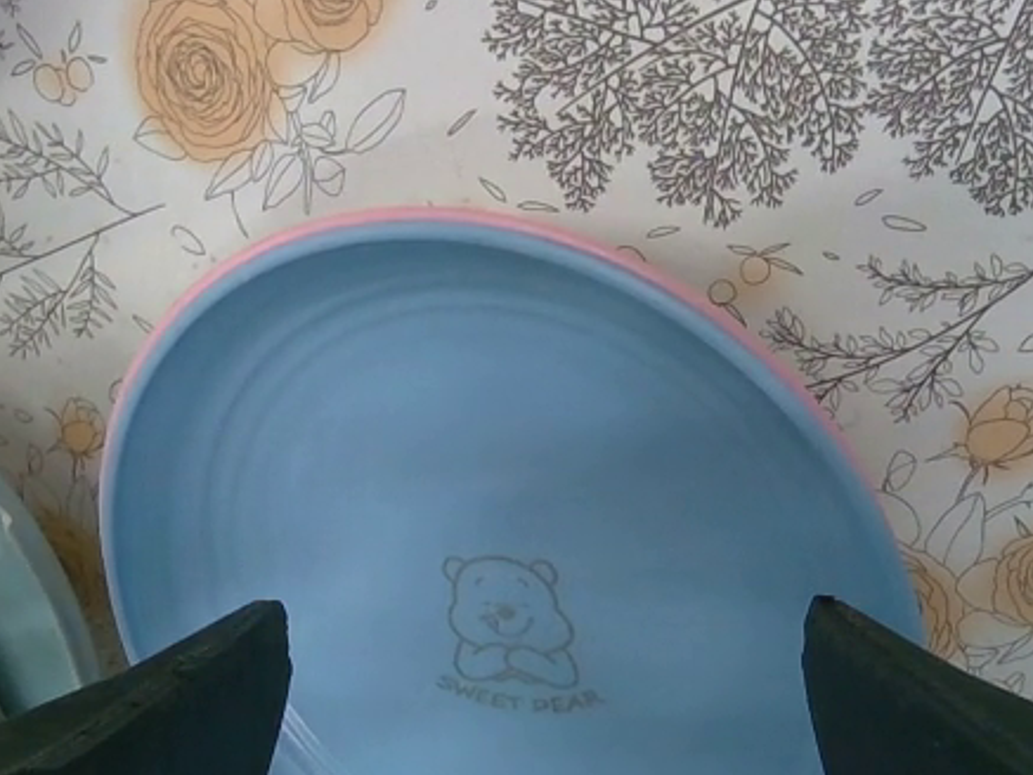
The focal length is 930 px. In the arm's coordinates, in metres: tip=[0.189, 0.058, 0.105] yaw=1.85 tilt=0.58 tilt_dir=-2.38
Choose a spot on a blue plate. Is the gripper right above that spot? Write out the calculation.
Blue plate: at (544, 516)
Going straight down, the gripper lands at: (628, 496)
Gap right in the image ≈ -0.020 m
Gap up in the image ≈ -0.008 m
Image right, in the arm's axes = (cos(yaw), sin(yaw)) = (cos(1.85), sin(1.85)) = (-0.276, 0.961)
Image up, in the arm's axes = (-sin(yaw), cos(yaw)) = (-0.961, -0.276)
Move = gap right · image right + gap up · image up = -0.020 · (-0.276, 0.961) + (-0.008) · (-0.961, -0.276) = (0.013, -0.017) m
Goal = tip + move = (0.189, 0.058) + (0.013, -0.017) = (0.202, 0.041) m
Length of the move = √(0.013² + (-0.017)²) = 0.021 m
Lined up (within 0.02 m)? 0.021 ≥ 0.02, so no
